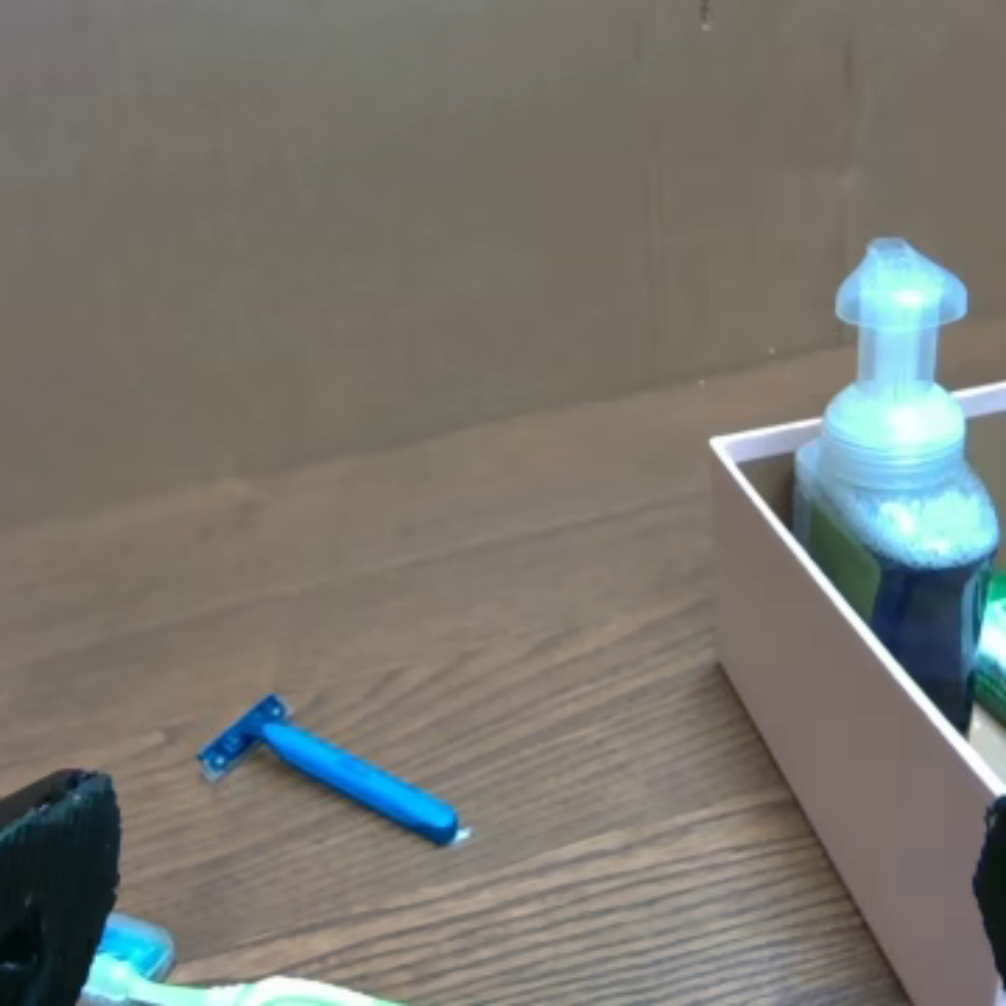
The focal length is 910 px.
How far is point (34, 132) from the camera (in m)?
0.486
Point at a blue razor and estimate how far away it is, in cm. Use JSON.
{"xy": [314, 755], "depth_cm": 33.9}
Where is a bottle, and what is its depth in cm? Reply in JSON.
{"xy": [898, 532], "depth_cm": 27.1}
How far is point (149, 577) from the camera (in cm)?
50.6
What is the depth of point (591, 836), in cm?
30.9
